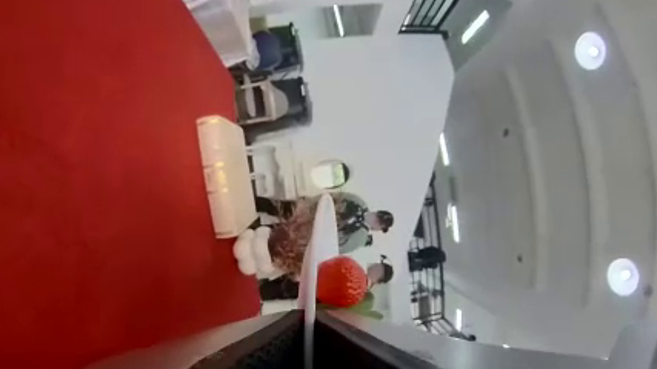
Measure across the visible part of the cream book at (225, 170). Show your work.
Physical span: about 21.8 cm
Endpoints: (217, 116), (236, 238)
Apparent span = sqrt((236 - 217)^2 + (238 - 116)^2) = 123 px
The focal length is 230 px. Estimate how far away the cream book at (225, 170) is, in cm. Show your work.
Distance = focal length * physical span / apparent span = 230 * 21.8 / 123 = 40.8 cm
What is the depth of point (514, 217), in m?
4.267
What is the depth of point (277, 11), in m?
2.653
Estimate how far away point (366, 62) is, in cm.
330.6
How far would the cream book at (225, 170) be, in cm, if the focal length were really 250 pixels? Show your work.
Distance = focal length * physical span / apparent span = 250 * 21.8 / 123 = 44.3 cm
